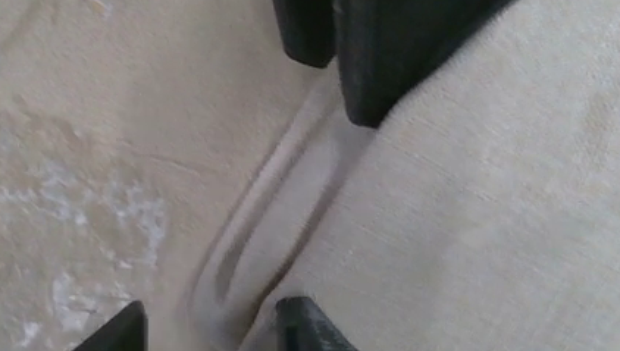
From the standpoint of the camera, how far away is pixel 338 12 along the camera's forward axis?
12.8cm

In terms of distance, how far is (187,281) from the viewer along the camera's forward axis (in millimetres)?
171

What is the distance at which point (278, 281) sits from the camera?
0.172 metres

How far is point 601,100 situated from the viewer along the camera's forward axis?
172 mm

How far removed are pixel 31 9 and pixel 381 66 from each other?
10.4 cm

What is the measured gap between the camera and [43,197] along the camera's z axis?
0.564ft

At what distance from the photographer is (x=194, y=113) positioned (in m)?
0.173

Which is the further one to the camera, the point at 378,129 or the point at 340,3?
the point at 378,129

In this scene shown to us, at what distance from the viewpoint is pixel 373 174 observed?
17.2 centimetres

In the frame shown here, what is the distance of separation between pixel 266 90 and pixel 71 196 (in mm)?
62

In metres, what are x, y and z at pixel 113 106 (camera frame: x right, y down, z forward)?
(-0.055, -0.019, 0.173)

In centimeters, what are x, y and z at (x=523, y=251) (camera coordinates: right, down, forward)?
(5.6, 2.0, 17.1)

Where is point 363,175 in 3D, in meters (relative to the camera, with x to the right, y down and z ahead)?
(0.014, 0.000, 0.172)

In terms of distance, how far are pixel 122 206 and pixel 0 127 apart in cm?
4.2

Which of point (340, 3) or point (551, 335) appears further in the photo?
point (551, 335)

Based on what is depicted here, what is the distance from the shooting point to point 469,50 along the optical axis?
173 millimetres

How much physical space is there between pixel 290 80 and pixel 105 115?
52 millimetres

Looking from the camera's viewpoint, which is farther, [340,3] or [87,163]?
[87,163]

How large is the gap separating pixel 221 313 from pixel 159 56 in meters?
0.073

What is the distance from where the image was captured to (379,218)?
0.172 meters

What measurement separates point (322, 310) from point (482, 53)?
0.264ft
